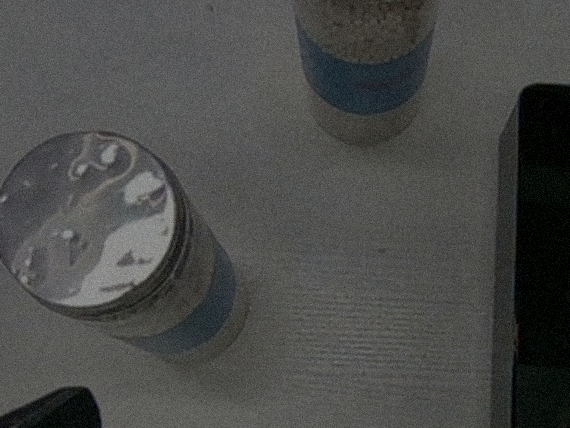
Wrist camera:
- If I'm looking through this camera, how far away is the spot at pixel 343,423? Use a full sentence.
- Looking through the camera, the spot at pixel 343,423 is about 36 centimeters away.
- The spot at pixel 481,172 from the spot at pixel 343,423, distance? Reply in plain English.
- Straight-line distance, the spot at pixel 481,172 to the spot at pixel 343,423: 14 centimeters.
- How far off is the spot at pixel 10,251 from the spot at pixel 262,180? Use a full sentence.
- In the real scene, the spot at pixel 262,180 and the spot at pixel 10,251 are separated by 18 centimeters, point to point.
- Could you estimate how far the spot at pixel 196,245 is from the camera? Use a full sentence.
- The photo places the spot at pixel 196,245 at a depth of 26 centimeters.
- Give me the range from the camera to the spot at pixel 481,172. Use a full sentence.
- From the lens, the spot at pixel 481,172 is about 39 centimeters away.
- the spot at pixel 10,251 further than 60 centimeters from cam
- No
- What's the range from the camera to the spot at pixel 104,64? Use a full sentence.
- The range from the camera to the spot at pixel 104,64 is 43 centimeters.
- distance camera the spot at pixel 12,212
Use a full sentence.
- The spot at pixel 12,212 appears at a camera distance of 24 centimeters.
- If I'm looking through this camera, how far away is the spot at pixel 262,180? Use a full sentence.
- From where the picture was taken, the spot at pixel 262,180 is about 40 centimeters away.
